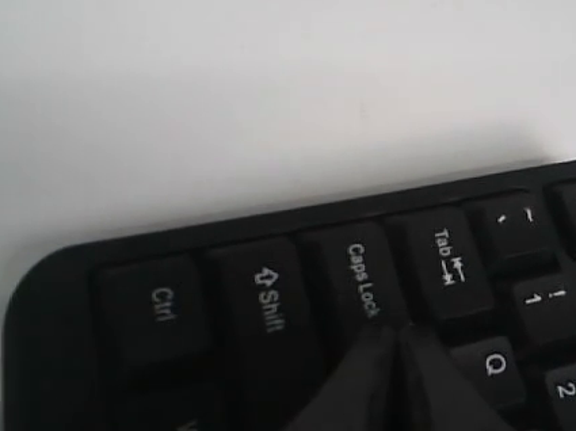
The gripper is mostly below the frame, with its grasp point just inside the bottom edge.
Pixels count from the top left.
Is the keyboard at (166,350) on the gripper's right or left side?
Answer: left
